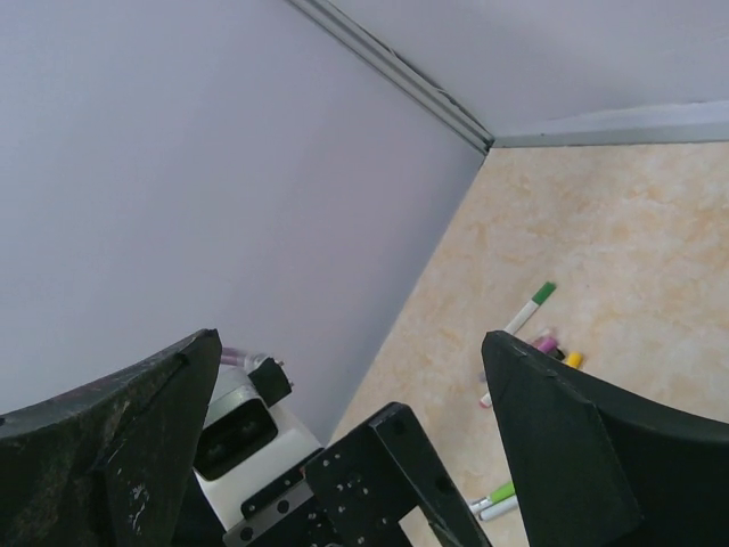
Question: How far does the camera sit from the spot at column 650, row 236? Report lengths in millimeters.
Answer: 477 millimeters

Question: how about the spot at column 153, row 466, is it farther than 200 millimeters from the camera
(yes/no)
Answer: No

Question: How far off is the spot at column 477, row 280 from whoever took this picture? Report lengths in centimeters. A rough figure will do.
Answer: 68 centimeters

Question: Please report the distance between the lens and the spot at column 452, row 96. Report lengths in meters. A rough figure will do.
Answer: 0.79 meters

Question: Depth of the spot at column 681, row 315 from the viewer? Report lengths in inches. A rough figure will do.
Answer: 16 inches

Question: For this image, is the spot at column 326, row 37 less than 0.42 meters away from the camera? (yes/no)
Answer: No

